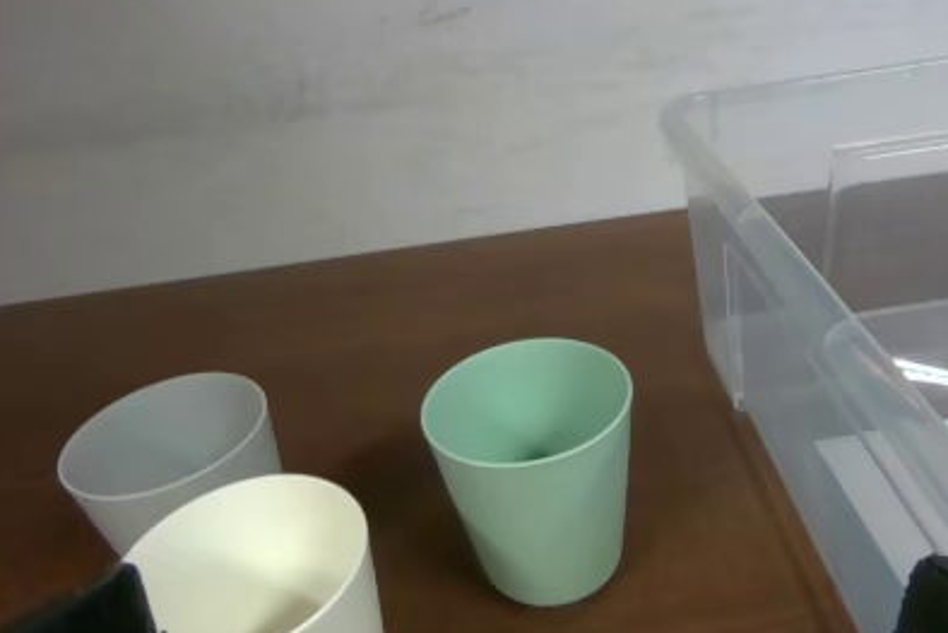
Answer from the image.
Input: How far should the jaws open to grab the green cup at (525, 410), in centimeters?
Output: 6.4 centimeters
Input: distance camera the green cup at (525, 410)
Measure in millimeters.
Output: 327 millimeters
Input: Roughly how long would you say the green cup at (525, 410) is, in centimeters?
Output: 10.1 centimeters
